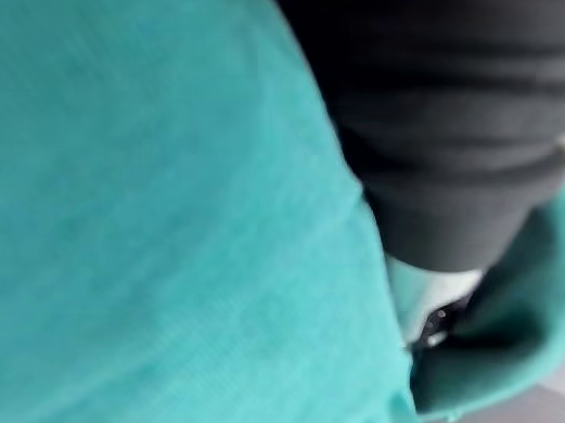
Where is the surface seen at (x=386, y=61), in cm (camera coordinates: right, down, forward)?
(2.0, -2.9, 6.4)

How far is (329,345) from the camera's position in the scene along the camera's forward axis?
0.222 feet

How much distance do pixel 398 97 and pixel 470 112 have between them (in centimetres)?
1.3

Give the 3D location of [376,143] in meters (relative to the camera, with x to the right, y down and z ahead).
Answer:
(0.021, -0.015, 0.073)

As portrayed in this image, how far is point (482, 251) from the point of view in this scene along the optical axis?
0.080 meters

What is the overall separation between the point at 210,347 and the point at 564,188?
0.269ft

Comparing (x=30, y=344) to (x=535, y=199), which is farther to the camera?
(x=535, y=199)

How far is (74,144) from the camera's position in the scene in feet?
0.155

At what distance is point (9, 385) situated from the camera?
0.148 feet

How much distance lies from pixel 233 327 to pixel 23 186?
4.0 centimetres

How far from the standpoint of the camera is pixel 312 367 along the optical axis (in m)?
0.066

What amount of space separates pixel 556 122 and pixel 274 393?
74 millimetres

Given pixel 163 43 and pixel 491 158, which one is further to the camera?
pixel 491 158

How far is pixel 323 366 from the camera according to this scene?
0.222 ft

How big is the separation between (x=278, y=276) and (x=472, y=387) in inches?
2.44

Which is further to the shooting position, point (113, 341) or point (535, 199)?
point (535, 199)

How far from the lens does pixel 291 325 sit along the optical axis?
0.063 m

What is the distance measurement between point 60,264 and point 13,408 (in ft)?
0.072

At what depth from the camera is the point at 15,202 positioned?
4.5 centimetres

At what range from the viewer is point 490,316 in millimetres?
91

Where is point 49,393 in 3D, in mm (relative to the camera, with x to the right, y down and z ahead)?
(-35, 27, 47)
